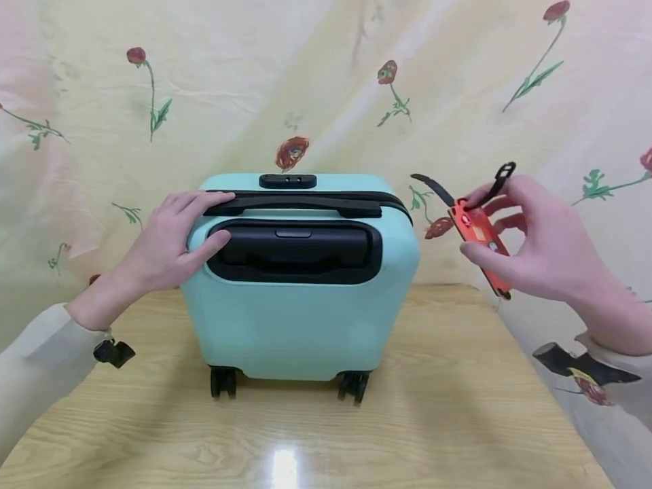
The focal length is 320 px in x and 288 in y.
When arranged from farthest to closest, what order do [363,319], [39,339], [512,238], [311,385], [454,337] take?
[454,337], [311,385], [363,319], [512,238], [39,339]

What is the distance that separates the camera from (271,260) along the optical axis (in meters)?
0.374

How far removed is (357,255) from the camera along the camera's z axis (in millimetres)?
372

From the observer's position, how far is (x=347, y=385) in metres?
0.586

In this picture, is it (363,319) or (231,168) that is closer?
(363,319)

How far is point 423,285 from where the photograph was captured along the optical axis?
913mm

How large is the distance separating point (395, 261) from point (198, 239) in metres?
0.229

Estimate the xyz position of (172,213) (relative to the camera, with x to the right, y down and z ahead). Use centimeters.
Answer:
(-17.4, -3.9, 34.5)

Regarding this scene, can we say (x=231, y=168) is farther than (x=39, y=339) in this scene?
Yes

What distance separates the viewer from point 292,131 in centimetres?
55.2

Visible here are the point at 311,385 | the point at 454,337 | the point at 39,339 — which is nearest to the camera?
the point at 39,339

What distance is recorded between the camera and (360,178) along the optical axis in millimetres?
490

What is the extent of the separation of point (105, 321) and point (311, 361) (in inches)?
12.71

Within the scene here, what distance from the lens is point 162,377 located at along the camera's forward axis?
1.947ft

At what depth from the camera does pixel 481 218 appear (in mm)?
377

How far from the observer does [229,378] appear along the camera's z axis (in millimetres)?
568

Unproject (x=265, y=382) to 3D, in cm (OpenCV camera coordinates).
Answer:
(-11.5, 29.0, 59.8)

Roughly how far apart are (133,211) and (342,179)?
44.6 cm

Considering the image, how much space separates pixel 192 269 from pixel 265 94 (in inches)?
12.81

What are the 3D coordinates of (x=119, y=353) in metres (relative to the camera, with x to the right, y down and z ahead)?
(-0.239, 0.141, 0.343)

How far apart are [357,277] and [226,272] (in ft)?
0.513

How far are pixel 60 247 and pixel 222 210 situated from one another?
1.485 feet

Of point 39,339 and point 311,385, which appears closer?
point 39,339
